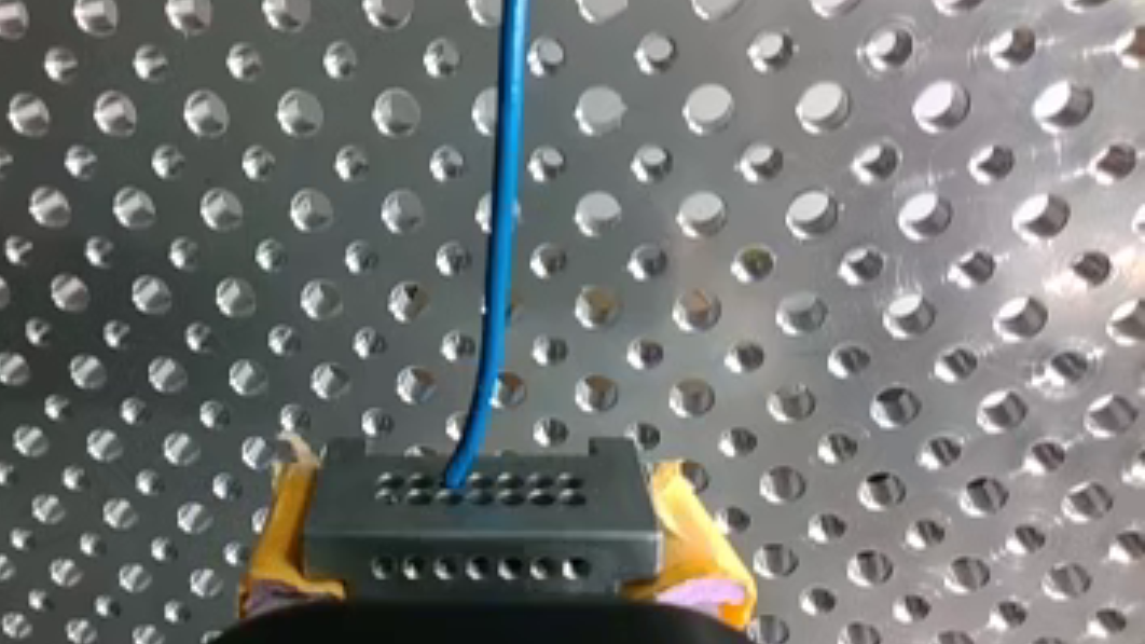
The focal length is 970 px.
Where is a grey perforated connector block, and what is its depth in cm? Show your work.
Pixel: (548, 529)
Opposite edges: (308, 519), (654, 519)
Span in pixels = 654 - 308 = 346 px
Real span ≈ 3.9 cm
Distance = focal length * real span / span in pixels = 970 * 3.9 / 346 = 10.9 cm
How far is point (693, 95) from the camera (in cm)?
18.3
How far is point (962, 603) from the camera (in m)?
0.217
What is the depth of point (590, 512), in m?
0.109
